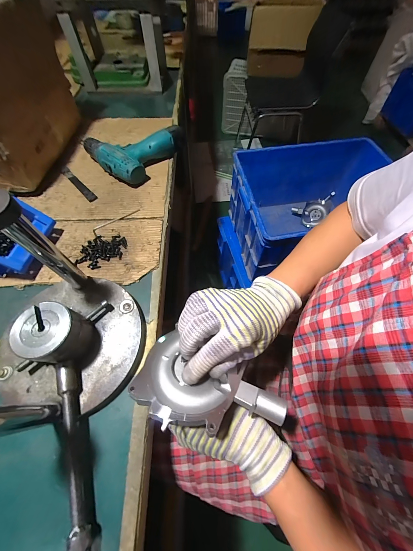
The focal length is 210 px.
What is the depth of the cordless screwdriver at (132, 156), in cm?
51.0
